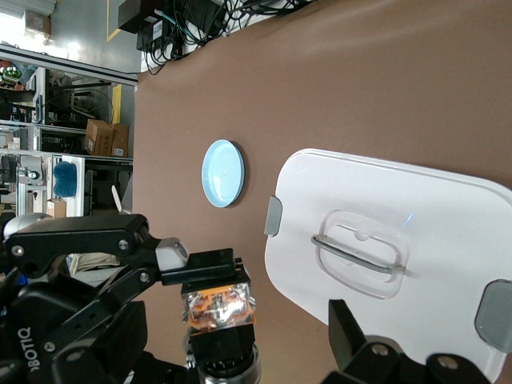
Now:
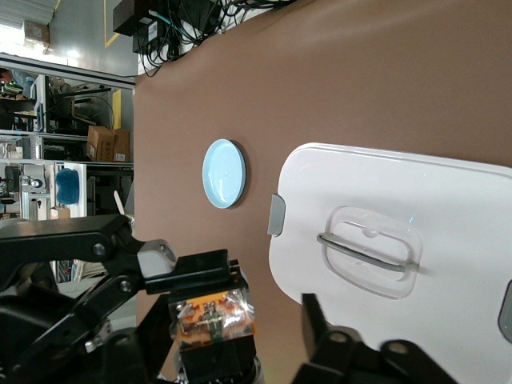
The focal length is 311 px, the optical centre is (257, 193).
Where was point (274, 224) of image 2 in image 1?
[271, 224]
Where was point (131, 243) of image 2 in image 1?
[149, 240]
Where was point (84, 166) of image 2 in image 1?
[82, 159]
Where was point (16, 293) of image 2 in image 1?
[47, 280]
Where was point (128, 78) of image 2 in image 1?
[131, 74]
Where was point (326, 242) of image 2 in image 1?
[320, 244]
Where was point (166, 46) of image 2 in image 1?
[170, 45]
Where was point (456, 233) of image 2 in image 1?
[440, 239]
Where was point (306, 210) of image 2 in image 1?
[302, 212]
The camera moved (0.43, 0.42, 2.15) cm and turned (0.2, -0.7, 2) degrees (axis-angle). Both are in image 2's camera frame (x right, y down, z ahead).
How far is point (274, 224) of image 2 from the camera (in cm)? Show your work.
In image 1: (271, 224)
Lens distortion: small
Corrected for the turn = (271, 224) rotated by (-0.2, 0.7, -2) degrees = (276, 225)
Shift in x = 276 − 274 = 2 px, too small to triangulate
Depth ≈ 48.5 cm
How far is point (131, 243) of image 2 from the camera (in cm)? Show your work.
In image 1: (149, 240)
Lens distortion: small
Corrected for the turn = (149, 240) rotated by (-0.2, 0.7, -2) degrees = (155, 245)
Shift in x = 155 − 131 = 24 px
Pixels from centre = 155 − 257 = -102 px
Depth = (focal length × move right − pixels from centre × move ahead) / shift = (311 × 0.43 − (-102) × 2.15) / 24 = (133.73 − (-219.3)) / 24 = 353.03 / 24 = 14.7 cm
